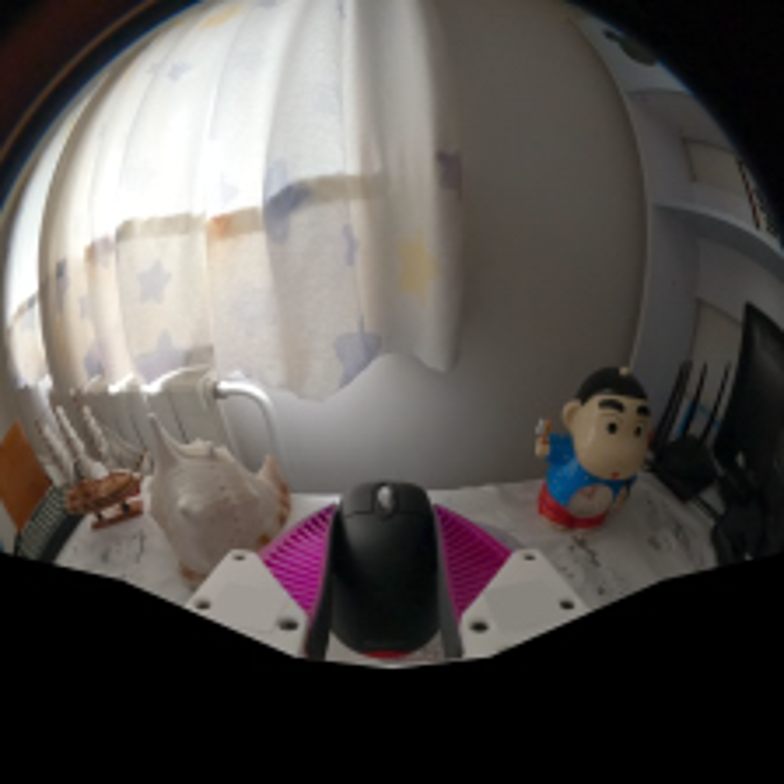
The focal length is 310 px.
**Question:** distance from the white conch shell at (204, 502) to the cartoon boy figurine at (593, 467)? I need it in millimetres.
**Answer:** 425 millimeters

